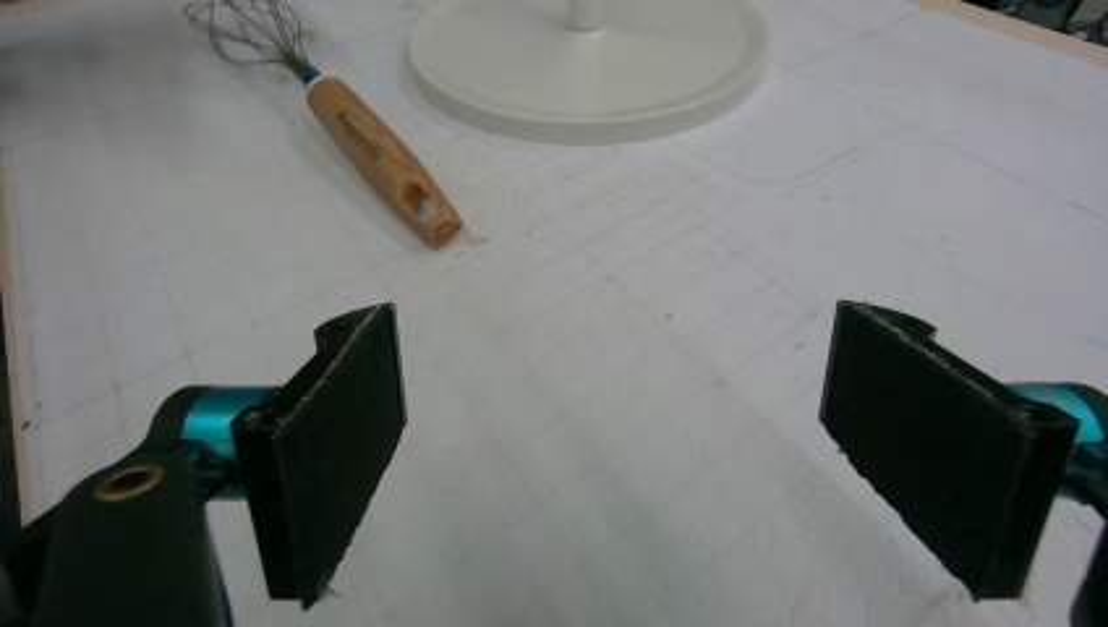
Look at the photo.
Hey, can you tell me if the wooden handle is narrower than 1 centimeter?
No

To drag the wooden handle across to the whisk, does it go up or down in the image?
up

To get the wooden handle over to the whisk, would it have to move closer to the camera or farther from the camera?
farther

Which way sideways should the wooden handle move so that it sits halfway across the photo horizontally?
right

